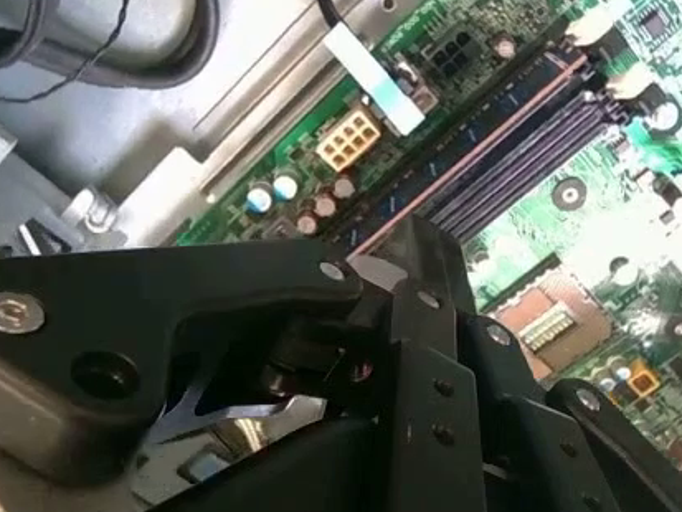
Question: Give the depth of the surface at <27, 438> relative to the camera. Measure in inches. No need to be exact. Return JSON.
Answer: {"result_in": 3}

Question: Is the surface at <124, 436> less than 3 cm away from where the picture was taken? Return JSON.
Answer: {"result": false}

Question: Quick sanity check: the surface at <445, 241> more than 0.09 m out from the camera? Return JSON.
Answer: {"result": true}

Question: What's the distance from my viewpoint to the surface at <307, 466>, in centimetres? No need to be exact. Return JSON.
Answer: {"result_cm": 8}

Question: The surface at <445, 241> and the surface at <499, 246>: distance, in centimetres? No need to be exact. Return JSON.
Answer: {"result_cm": 8}

